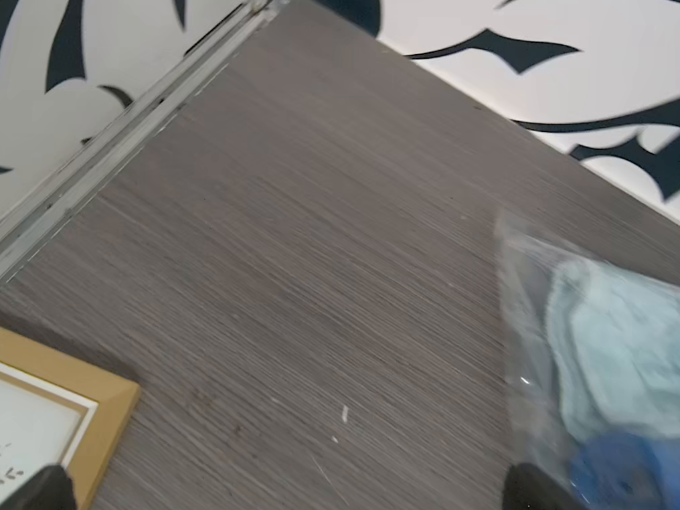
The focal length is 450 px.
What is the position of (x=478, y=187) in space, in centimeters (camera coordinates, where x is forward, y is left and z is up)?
(46.8, -13.3, 6.4)

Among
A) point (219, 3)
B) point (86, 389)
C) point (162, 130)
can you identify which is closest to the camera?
point (86, 389)

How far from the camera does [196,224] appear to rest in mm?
342

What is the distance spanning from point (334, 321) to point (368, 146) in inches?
7.00

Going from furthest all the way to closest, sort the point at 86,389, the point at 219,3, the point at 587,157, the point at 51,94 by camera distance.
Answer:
the point at 587,157 → the point at 219,3 → the point at 51,94 → the point at 86,389

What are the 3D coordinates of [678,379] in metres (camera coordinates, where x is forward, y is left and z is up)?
(0.401, -0.264, -0.092)

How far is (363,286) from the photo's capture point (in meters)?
0.37

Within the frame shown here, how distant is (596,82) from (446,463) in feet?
1.33

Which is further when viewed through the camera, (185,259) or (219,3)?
(219,3)

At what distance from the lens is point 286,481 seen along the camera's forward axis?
0.29m

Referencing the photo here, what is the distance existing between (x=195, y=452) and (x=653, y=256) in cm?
47.9

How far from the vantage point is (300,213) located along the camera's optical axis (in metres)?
0.38

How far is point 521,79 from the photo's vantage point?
0.54m

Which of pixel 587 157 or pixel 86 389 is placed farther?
pixel 587 157

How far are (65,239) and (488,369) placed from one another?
13.16 inches

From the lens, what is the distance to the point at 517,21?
0.49m

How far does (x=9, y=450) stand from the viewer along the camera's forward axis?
22.3cm

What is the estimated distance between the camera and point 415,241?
408 mm

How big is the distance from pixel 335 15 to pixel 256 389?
1.363 feet

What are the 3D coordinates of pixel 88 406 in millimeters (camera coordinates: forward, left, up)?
(247, 147, -83)

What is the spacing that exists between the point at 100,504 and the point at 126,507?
0.049ft

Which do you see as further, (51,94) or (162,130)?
(162,130)

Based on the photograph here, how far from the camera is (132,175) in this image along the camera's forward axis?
1.125 feet
